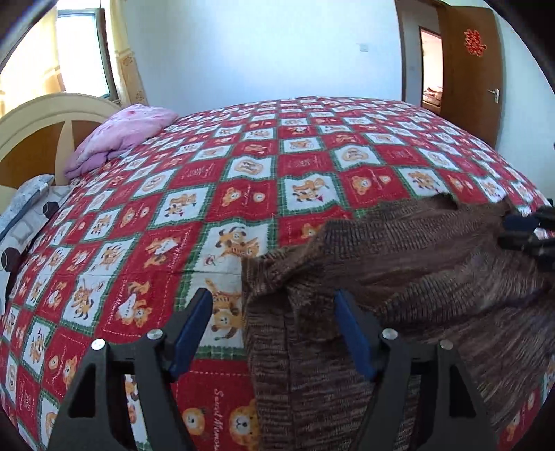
[request] Estimate the distance from the camera to point (368, 183). Report lengths in cm.
[reply] approx. 27.7 centimeters
[request] How far back from the lens is point (213, 331), in cm?
[reply] approx. 15.4 centimeters
[request] Compute the depth of point (182, 154) in camera coordinates. Report lengths in cm.
[reply] approx. 47.4 centimeters
[request] Distance of point (389, 104) relative to point (127, 99), in cm?
[reply] approx. 166.7 centimeters
